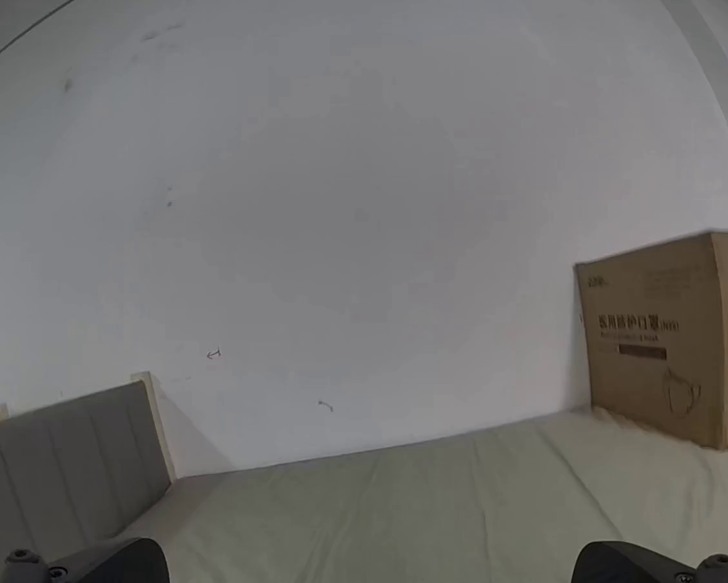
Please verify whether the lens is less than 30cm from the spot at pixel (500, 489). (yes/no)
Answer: No
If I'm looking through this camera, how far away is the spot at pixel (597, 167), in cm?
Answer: 118.9cm
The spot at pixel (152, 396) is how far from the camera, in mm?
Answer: 1085mm
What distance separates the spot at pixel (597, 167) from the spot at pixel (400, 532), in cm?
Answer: 139.5cm
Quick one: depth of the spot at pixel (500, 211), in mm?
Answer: 1181mm
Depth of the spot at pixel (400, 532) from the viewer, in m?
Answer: 0.561m
